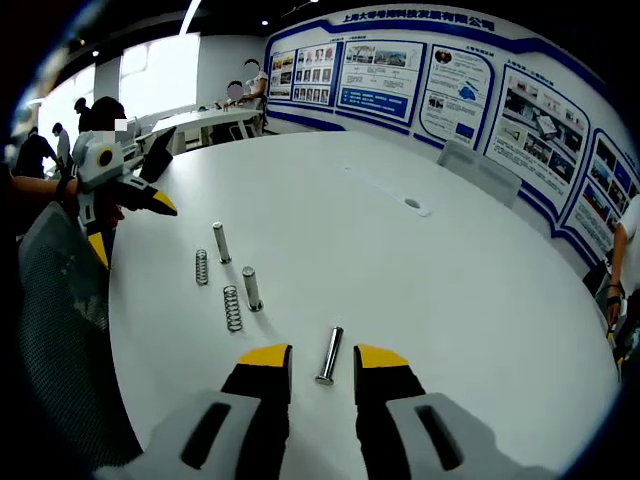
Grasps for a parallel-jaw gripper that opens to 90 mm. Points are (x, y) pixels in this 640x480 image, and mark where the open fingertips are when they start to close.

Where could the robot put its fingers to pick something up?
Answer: [[317, 390], [341, 322]]

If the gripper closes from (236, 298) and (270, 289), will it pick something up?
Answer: Yes

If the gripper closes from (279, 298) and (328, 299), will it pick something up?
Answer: No

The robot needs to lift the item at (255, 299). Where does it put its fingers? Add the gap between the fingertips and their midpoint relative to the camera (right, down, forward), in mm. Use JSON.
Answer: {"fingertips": [[236, 293], [268, 287]], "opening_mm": 33, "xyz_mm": [-70, 43, 195]}

